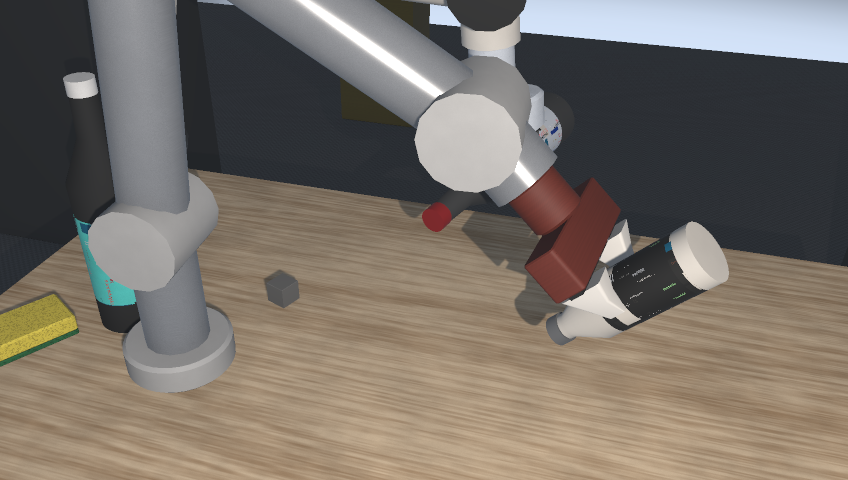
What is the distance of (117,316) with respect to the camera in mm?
881

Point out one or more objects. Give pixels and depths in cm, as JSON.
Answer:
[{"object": "block", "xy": [282, 290], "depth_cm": 92.5}]

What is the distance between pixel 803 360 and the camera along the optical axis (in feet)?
2.856

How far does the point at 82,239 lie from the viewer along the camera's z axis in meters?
0.836

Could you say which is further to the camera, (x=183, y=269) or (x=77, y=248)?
(x=77, y=248)

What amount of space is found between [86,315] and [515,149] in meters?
0.596

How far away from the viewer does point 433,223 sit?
87.2 cm

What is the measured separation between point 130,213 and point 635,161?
10.025 feet

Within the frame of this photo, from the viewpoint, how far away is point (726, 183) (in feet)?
10.821

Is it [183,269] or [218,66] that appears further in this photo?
[218,66]

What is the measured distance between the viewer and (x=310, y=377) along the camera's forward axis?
83.4cm

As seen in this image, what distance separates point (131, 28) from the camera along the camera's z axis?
622 mm

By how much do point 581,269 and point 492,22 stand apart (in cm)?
32.6

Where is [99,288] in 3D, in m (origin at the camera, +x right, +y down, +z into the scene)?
(-0.372, 0.056, 0.865)

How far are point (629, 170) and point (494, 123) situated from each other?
114.88 inches

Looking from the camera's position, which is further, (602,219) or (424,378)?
(424,378)

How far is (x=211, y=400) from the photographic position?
0.802 m

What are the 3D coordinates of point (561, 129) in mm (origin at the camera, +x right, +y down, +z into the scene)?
(185, -149, 1019)
